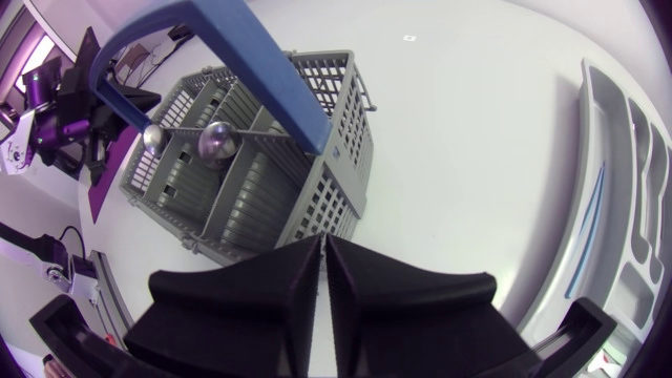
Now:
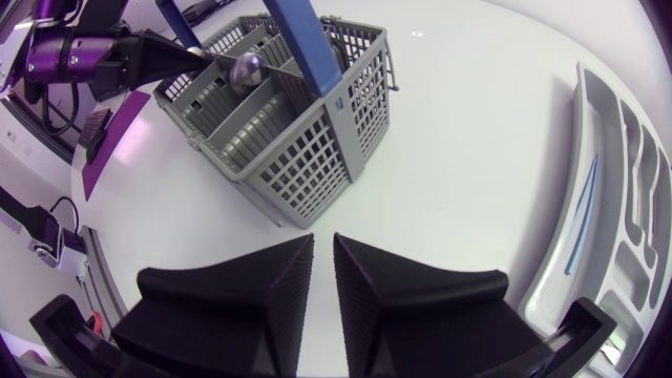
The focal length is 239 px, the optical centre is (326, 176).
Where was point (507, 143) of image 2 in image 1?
[508, 158]
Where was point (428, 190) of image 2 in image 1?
[421, 218]
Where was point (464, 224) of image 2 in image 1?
[458, 252]
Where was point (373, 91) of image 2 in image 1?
[356, 122]
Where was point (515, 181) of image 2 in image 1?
[514, 201]
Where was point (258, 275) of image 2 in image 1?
on the gripper
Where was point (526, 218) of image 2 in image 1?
[526, 242]
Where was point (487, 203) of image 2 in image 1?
[484, 228]
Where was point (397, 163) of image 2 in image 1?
[388, 189]
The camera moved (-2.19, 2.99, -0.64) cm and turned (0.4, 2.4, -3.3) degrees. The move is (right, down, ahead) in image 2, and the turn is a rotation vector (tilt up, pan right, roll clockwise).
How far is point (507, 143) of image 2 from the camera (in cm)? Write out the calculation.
In image 1: (508, 158)
Lens distortion: too large to triangulate
Estimated depth ~ 20.4 cm
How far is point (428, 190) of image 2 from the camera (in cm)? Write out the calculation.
In image 1: (421, 218)
Lens distortion: too large to triangulate
Estimated depth ~ 20.8 cm
